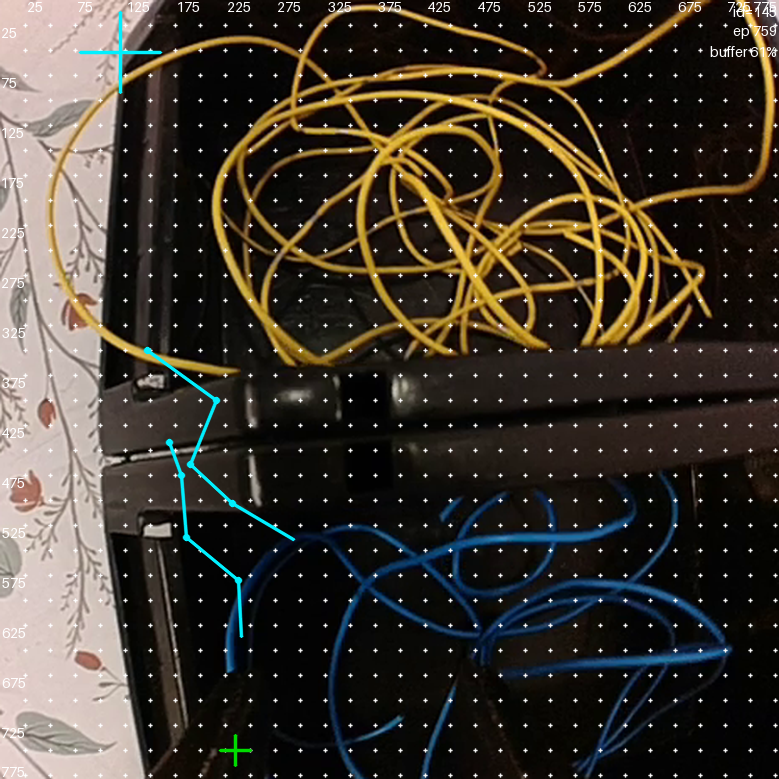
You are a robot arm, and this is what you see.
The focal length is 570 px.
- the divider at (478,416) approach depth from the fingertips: 1.0 cm.
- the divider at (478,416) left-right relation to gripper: Right.
